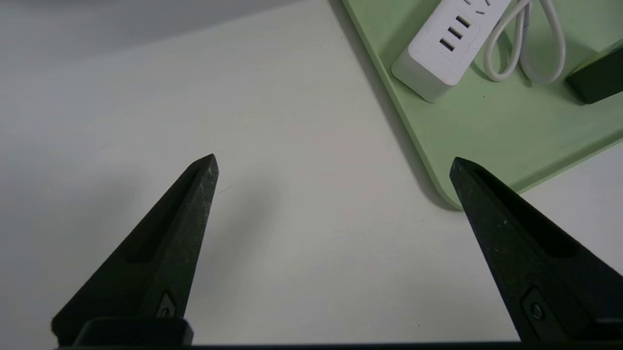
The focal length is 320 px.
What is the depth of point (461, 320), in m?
0.233
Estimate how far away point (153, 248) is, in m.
0.077
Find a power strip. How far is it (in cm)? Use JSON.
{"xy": [429, 67], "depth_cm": 23.8}
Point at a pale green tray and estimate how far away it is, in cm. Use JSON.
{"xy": [513, 124], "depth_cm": 27.6}
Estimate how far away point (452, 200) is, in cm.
24.4
